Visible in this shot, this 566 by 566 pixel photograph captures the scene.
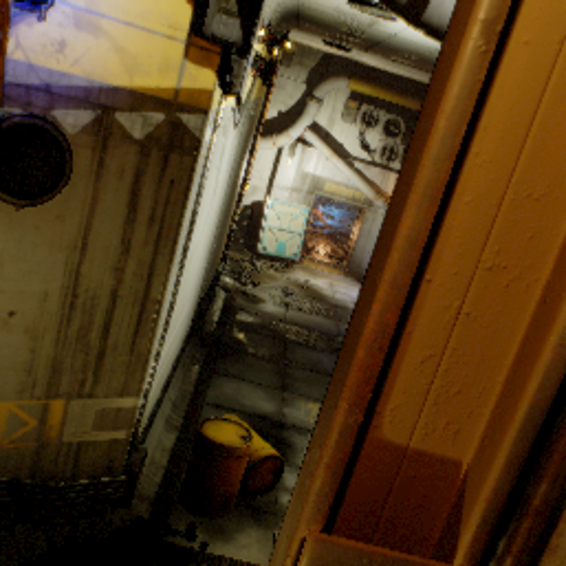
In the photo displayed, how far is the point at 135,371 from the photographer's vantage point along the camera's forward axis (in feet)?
26.3

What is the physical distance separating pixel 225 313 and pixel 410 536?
16241 mm

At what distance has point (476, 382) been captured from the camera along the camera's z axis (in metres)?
1.86

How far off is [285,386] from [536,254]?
1327cm

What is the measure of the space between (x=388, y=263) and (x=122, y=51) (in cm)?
570

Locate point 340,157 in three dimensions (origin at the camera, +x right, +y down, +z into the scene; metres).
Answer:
(2.03, -4.24, 24.65)

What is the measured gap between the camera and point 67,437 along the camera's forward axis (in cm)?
784

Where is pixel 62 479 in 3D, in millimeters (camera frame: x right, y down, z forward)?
(-2497, 2263, 8013)

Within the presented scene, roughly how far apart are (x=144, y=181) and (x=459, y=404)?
5.82 metres

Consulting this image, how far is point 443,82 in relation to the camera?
1562 millimetres

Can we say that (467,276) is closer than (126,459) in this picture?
Yes

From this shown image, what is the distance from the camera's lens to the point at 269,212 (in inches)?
975

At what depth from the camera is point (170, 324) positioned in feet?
31.2

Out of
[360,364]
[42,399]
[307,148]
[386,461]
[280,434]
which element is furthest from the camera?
[307,148]

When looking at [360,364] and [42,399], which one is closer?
[360,364]

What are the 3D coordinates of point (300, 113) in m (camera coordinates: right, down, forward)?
(0.65, -5.65, 24.36)

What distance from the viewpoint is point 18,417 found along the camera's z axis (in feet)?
24.4

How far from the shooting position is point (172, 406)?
12.4 m

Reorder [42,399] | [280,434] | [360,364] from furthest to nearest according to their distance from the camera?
[280,434] > [42,399] > [360,364]

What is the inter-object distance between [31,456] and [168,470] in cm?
320

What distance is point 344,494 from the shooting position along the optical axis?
77.0 inches

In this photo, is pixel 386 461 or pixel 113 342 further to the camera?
pixel 113 342

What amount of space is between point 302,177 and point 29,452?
18.7 m
